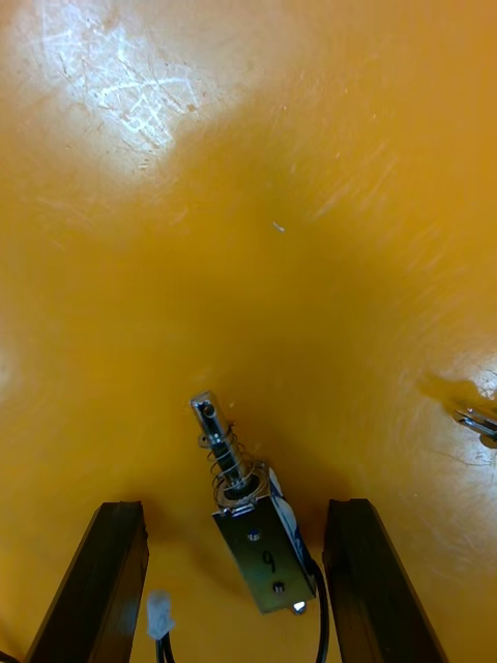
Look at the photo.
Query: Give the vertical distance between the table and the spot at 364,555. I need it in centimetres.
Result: It's 2.2 centimetres up.
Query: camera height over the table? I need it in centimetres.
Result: It's 8.7 centimetres up.
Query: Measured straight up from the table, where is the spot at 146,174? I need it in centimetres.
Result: It's 0.0 centimetres up.
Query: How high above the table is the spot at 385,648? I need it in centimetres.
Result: It's 3.9 centimetres up.
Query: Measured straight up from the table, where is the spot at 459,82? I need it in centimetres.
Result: It's 0.0 centimetres up.
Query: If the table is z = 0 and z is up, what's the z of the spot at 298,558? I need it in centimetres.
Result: It's 1.6 centimetres up.
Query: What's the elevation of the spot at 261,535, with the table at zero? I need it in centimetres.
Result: Its height is 1.5 centimetres.
